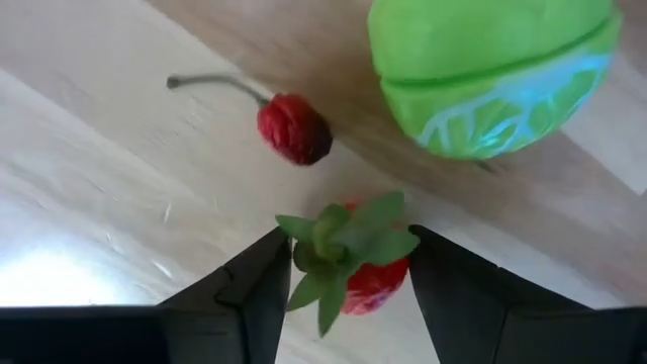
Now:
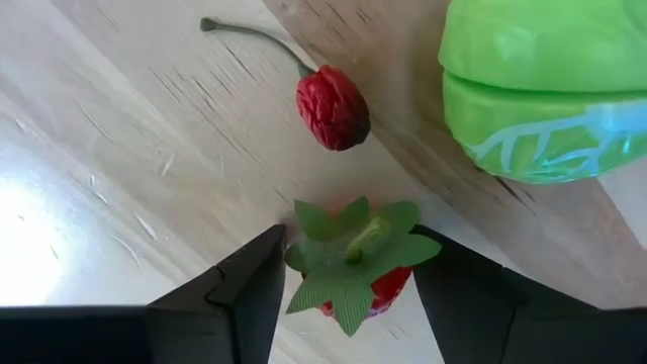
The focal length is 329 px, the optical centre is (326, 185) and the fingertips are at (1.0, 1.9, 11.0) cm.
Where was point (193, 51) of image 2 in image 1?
[166, 107]
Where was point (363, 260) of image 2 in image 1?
[347, 259]
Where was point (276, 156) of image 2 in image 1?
[258, 181]
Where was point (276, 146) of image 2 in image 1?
[256, 172]
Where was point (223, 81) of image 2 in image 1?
[197, 126]
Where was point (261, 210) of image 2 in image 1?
[256, 231]
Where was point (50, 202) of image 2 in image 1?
[77, 263]
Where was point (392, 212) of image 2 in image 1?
[368, 210]
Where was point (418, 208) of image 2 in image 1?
[397, 201]
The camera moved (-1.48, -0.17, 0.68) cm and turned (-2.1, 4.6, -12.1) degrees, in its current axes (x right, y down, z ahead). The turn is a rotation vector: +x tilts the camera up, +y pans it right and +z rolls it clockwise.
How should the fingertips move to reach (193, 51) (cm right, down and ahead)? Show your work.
Same point in image 1: (166, 107)
Lens distortion: small
Corrected for the turn = (166, 107) rotated by (2.1, -4.6, 12.1) degrees = (153, 54)
Shift in x = 153 - 193 = -40 px
Pixels from centre = 153 - 326 = -173 px
Depth = (focal length * move right - pixels from centre * move ahead) / shift = (329 * (-1.48) - (-173) * 0.68) / (-40) = (-486.92 - (-117.64)) / (-40) = -369.28 / (-40) = 9.2 cm
Right of the camera = (x - centre x) * depth / focal length = (193 - 326) * 9.2 / 329 = -3.7 cm
Down from the camera = (y - centre y) * depth / focal length = (51 - 185) * 9.2 / 329 = -3.7 cm
Offset = (right, down, depth) - fingertips = (-3.7, -3.7, 9.2) - (1.0, 1.9, 11.0) = (-4.7, -5.6, -1.8) cm
Between the fingers? no
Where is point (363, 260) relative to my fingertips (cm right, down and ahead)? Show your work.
Same point in image 1: (347, 259)
Lens distortion: small
Corrected for the turn = (347, 259) rotated by (2.1, -4.6, 12.1) degrees = (306, 246)
Shift in x = 306 - 363 = -57 px
Pixels from centre = 306 - 326 = -20 px
Depth = (focal length * move right - pixels from centre * move ahead) / shift = (329 * (-1.48) - (-20) * 0.68) / (-57) = (-486.92 - (-13.6)) / (-57) = -473.32 / (-57) = 8.3 cm
Right of the camera = (x - centre x) * depth / focal length = (363 - 326) * 8.3 / 329 = 0.9 cm
Down from the camera = (y - centre y) * depth / focal length = (260 - 185) * 8.3 / 329 = 1.9 cm
Offset = (right, down, depth) - fingertips = (0.9, 1.9, 8.3) - (1.0, 1.9, 11.0) = (-0.1, 0.0, -2.7) cm
Between the fingers? yes
